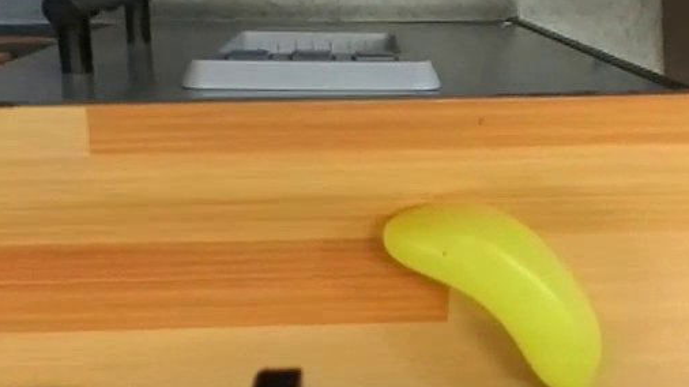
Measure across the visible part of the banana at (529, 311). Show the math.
Real span ≈ 8.3 cm
Endpoints: (423, 205), (596, 379)
Apparent span = √((596 - 423)² + (379 - 205)²) = 245 px
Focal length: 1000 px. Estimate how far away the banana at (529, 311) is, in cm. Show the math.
Depth = focal length × real span / apparent span = 1000 × 8.3 / 245 = 33.9 cm
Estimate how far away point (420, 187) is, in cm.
33.8
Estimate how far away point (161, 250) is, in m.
0.332
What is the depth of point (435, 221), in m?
0.332
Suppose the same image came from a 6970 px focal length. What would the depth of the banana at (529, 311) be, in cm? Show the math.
Depth = focal length × real span / apparent span = 6970 × 8.3 / 245 = 236.1 cm
